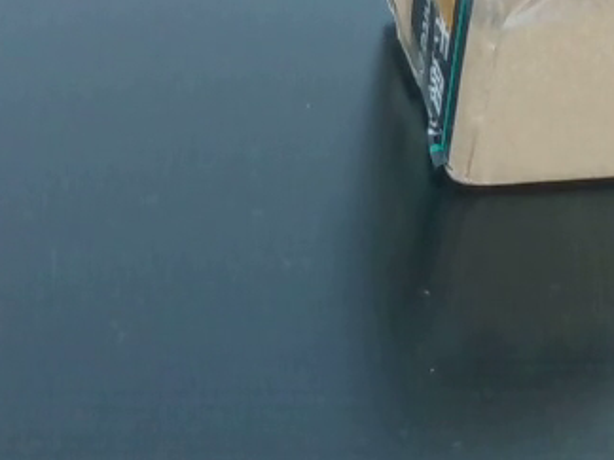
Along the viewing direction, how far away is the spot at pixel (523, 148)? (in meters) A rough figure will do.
Somewhere near 0.34m.

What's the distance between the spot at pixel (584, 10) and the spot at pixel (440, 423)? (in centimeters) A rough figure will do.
Best guess: 12cm.

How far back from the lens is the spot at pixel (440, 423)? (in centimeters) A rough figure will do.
That's 28cm.

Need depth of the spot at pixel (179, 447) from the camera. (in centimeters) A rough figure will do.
The camera is 28cm from the spot at pixel (179, 447).

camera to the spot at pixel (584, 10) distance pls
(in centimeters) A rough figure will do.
Somewhere near 31cm.

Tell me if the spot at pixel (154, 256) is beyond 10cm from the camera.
yes

